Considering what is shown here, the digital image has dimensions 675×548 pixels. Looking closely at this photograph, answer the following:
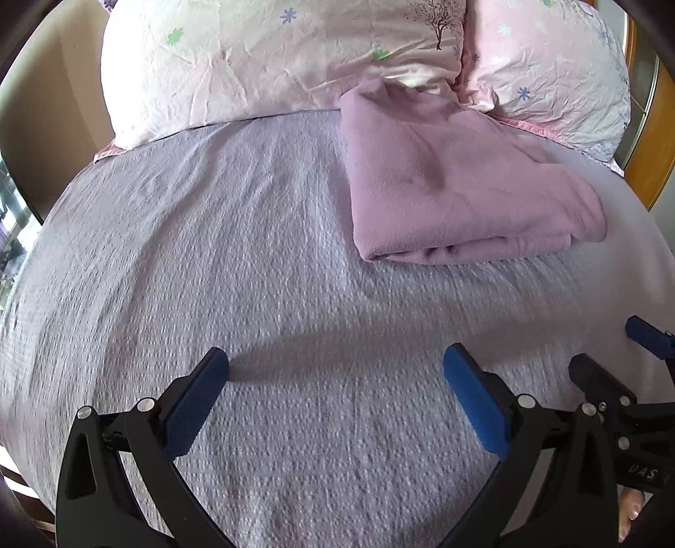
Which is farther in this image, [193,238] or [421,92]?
[421,92]

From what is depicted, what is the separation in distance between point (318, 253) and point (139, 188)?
0.729 ft

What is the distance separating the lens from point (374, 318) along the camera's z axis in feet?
0.44

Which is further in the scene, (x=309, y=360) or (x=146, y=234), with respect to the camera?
(x=146, y=234)

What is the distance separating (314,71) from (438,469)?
34.7 cm

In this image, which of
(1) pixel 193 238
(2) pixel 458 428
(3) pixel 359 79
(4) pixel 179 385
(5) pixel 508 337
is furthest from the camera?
(3) pixel 359 79

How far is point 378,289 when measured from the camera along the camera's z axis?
5.59 inches

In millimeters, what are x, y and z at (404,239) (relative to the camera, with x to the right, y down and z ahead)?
(35, -19, 132)

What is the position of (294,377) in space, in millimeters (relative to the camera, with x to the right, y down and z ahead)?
(-20, 49, 117)

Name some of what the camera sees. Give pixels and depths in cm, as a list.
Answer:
- pillows [270,63]: 20.2 cm
- bed [236,252]: 15.7 cm

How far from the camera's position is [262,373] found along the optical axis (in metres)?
0.12

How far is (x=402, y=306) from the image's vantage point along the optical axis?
136 mm

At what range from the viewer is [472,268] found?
0.486 feet

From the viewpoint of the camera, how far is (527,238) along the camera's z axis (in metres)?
0.14

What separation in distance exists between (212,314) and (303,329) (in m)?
0.05

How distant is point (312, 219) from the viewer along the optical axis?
0.561 ft

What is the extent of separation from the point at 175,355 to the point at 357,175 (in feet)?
0.50

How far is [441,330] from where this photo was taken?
0.13m
